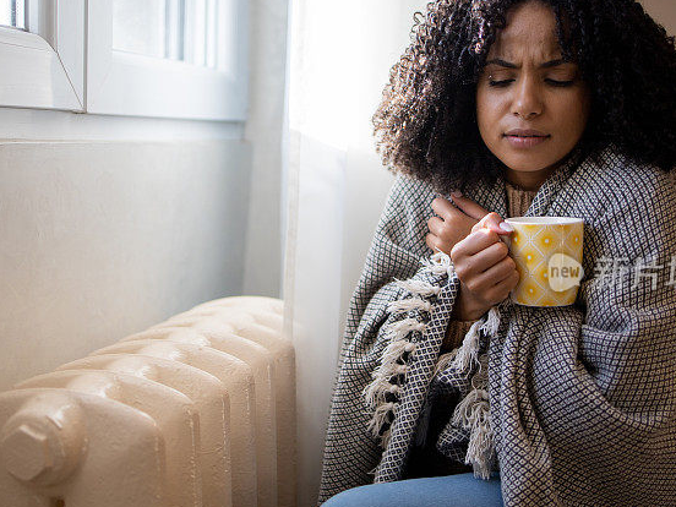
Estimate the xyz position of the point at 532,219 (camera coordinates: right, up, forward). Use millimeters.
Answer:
(221, 38, 914)

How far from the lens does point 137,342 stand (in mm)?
1084

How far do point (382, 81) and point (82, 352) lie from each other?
1.97ft

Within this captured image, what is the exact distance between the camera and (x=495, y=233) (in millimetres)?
912

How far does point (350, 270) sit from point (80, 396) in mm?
512

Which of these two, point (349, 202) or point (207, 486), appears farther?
point (349, 202)

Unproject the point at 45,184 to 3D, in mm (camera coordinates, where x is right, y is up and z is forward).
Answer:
(-374, 89, 1025)

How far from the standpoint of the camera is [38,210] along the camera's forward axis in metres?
1.02

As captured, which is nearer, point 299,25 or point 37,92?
point 37,92

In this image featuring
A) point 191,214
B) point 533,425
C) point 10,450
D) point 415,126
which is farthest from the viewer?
point 191,214

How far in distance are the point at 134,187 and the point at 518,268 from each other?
2.09ft

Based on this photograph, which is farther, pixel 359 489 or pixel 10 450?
pixel 359 489

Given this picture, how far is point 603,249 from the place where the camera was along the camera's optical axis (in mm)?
951

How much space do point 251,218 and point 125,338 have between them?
607mm

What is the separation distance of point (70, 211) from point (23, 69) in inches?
8.0

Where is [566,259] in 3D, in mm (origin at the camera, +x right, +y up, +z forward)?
(249, -6, 874)

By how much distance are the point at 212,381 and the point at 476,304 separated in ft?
1.10

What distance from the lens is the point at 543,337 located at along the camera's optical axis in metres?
0.92

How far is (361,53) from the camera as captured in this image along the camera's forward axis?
1211 mm

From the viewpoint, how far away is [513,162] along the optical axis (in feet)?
3.28

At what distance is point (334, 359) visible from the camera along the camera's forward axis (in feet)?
3.97

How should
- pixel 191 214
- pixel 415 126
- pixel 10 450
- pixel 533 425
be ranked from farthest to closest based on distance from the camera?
pixel 191 214
pixel 415 126
pixel 533 425
pixel 10 450

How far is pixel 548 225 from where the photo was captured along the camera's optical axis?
2.81ft
